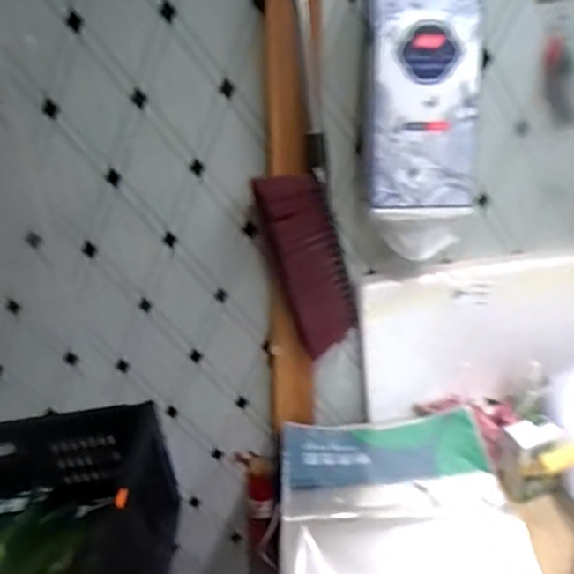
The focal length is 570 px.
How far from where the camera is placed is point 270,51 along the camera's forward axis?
0.694m

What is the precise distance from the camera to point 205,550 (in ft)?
3.800

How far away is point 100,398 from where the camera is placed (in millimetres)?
981

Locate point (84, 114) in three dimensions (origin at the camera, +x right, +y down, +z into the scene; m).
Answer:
(-0.274, -0.235, 0.773)

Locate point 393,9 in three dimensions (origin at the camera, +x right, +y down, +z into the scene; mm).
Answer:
(120, -313, 613)

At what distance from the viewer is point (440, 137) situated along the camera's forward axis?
665 mm

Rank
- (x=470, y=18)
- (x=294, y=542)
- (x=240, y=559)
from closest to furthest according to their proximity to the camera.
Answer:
1. (x=470, y=18)
2. (x=294, y=542)
3. (x=240, y=559)

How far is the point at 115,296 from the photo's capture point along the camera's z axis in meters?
0.905

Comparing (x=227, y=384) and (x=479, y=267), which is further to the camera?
(x=227, y=384)

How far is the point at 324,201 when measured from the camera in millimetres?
737

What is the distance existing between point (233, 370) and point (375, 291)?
0.935 ft

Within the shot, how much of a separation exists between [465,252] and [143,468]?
64.2cm

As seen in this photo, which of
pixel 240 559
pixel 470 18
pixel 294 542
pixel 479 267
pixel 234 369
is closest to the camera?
pixel 470 18

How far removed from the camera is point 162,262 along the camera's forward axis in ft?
2.865

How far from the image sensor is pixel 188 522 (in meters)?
1.107

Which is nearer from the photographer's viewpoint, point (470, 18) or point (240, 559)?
point (470, 18)

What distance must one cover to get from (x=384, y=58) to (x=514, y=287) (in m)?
0.413

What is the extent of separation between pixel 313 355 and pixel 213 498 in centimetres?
41.5

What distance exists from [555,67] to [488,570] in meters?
0.686

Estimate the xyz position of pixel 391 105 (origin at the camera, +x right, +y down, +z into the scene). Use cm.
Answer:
(12.5, -21.9, 66.2)

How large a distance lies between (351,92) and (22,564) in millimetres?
860

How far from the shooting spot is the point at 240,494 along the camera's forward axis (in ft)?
3.538

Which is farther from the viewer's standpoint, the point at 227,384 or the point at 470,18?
the point at 227,384
